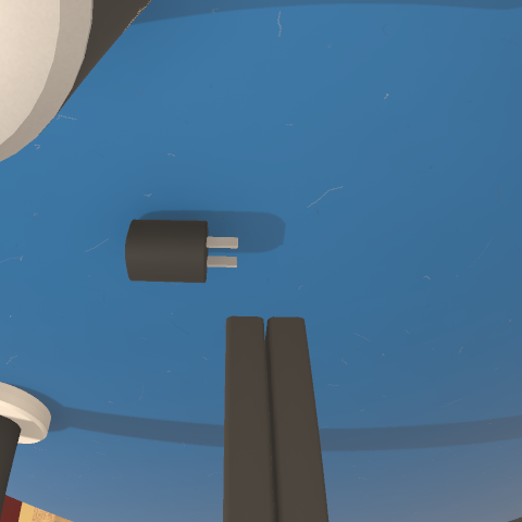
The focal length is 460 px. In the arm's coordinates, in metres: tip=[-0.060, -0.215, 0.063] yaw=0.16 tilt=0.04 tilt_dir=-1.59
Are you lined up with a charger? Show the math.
Charger: pixel (173, 250)
Where the gripper would land: (254, 143)
Error right in the image ≈ -0.036 m
Error up in the image ≈ -0.042 m
Image right, in the arm's axes = (cos(yaw), sin(yaw)) = (cos(0.16), sin(0.16)) = (0.987, 0.159)
Image up, in the arm's axes = (-sin(yaw), cos(yaw)) = (-0.159, 0.987)
Move = error right * image right + error up * image up = -0.036 * (0.987, 0.159) + (-0.042) * (-0.159, 0.987) = (-0.029, -0.047) m
New position = tip + move = (-0.060, -0.215) + (-0.029, -0.047) = (-0.089, -0.262) m
Distance to move = sqrt((-0.029)^2 + (-0.047)^2) = 0.055 m
Lined up (within 0.02 m)? 0.055 >= 0.02, so no
